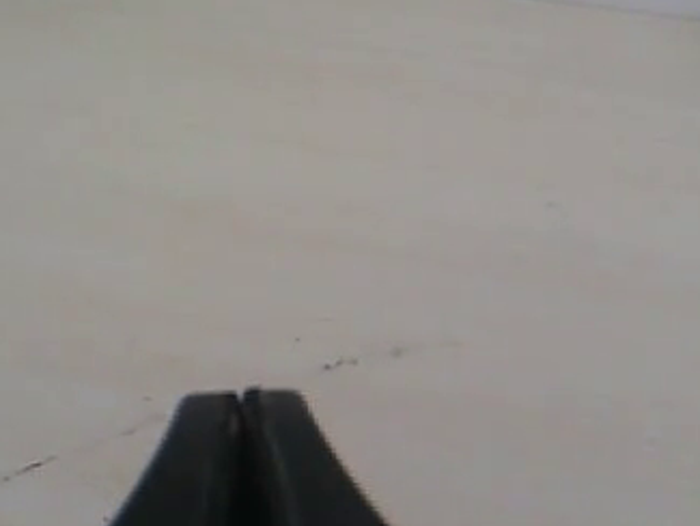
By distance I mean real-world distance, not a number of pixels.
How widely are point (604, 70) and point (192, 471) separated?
53.8 centimetres

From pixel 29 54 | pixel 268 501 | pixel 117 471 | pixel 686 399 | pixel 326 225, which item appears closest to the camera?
pixel 268 501

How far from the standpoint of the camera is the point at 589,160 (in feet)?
1.699

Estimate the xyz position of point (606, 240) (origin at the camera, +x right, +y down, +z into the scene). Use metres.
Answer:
(0.108, -0.010, 0.468)

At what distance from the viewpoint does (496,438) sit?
1.206 ft

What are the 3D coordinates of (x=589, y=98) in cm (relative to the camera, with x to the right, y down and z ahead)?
(12.4, -8.7, 56.9)

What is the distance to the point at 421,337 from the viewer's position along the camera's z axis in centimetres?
40.2

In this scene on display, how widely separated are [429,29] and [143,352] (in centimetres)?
31.5

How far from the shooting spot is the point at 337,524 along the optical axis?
0.089m

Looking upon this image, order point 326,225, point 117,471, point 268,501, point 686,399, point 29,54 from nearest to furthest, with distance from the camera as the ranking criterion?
1. point 268,501
2. point 117,471
3. point 686,399
4. point 326,225
5. point 29,54

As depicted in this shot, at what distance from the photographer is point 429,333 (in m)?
0.405

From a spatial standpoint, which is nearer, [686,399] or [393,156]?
[686,399]

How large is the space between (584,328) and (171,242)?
0.164 m

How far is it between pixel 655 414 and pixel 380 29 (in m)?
0.300

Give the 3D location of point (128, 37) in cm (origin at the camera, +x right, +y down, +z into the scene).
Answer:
(-12.1, -12.3, 56.4)

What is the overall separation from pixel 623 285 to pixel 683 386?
56 millimetres

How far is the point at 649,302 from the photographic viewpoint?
0.438 metres

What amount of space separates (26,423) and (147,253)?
0.322 ft

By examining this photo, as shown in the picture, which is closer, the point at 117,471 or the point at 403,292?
the point at 117,471

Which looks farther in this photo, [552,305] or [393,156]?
[393,156]

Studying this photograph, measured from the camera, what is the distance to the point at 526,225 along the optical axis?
18.47 inches

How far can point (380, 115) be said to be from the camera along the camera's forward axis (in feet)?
1.736

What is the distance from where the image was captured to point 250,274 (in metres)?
0.418
